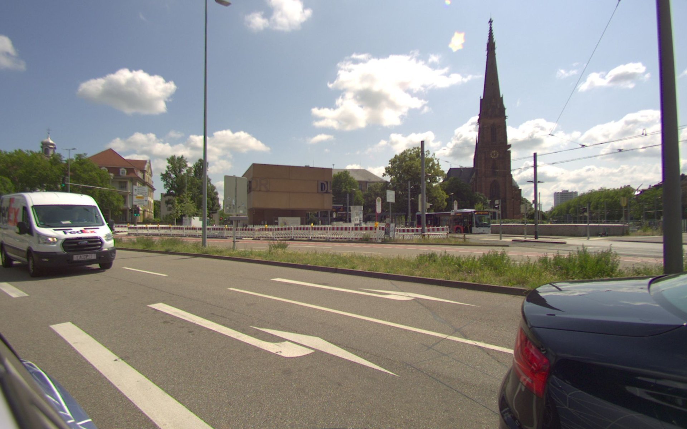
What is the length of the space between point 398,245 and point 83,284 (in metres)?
16.3

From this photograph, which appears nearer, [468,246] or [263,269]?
[263,269]

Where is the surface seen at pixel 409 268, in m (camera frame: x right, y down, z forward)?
(1.88, 1.42, 9.42)

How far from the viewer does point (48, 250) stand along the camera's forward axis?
387 inches

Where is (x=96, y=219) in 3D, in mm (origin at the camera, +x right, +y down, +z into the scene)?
(-7803, 188, 11525)

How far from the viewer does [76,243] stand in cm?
1022

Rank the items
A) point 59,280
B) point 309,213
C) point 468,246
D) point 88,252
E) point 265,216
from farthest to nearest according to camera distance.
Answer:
1. point 309,213
2. point 265,216
3. point 468,246
4. point 88,252
5. point 59,280

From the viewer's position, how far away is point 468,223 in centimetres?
4211

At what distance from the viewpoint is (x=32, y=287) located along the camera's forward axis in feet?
27.1

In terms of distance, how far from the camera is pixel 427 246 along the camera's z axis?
69.3 ft

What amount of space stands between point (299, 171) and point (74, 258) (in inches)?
1197

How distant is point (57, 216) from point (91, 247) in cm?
248

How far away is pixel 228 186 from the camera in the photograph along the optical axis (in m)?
15.1

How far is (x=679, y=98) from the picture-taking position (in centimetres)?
666

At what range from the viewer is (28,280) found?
9.25m

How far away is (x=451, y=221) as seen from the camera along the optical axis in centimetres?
4393

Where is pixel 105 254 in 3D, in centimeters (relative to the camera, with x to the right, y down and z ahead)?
(-707, 121, 1084)

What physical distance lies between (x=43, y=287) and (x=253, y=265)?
202 inches

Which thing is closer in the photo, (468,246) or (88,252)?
(88,252)

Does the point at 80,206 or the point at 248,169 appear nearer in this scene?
the point at 80,206

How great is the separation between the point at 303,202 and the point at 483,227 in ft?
67.3

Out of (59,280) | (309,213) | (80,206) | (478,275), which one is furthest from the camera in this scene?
(309,213)

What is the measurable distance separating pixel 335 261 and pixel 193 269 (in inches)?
171
